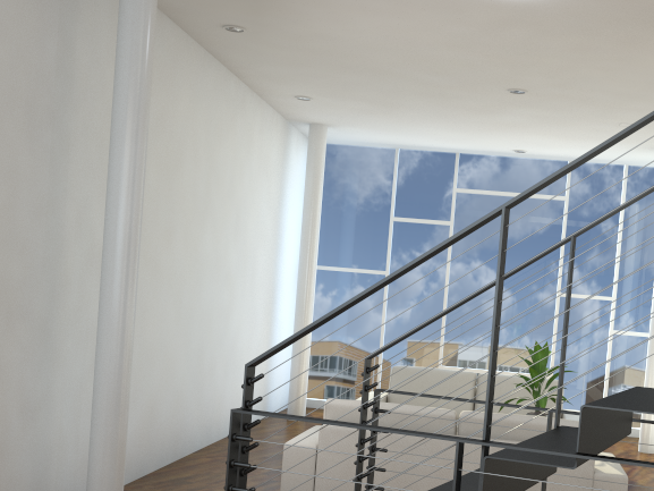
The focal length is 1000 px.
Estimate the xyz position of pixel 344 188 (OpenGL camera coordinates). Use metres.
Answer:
(0.16, 0.51, -9.26)

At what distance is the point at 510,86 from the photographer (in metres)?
6.18

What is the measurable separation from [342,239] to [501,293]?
6581 mm

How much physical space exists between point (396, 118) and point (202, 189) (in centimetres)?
206

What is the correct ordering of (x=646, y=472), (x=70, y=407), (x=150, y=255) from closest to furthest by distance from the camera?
(x=70, y=407), (x=150, y=255), (x=646, y=472)

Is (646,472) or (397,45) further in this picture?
(646,472)

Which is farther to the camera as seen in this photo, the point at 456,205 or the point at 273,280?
the point at 456,205

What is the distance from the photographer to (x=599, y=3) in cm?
439

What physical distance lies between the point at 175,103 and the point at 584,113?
110 inches

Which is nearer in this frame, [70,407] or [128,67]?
[128,67]

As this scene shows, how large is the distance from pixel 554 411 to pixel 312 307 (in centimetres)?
480

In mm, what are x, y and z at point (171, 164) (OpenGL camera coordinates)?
(-828, 425, -5591)

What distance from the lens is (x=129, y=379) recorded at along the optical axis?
13.8ft

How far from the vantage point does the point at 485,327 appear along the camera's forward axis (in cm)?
897

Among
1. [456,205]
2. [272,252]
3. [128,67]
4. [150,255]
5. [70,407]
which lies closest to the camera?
[128,67]

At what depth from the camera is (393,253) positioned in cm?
914

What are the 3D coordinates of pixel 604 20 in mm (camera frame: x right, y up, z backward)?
(1272, 1026, -4622)

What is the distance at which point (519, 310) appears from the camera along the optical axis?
351 inches

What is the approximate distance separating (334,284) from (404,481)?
4735 mm

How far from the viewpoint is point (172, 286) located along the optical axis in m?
5.72

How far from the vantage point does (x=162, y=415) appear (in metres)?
5.67

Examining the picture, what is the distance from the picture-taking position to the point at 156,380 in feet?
18.2

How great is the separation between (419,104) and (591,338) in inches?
120
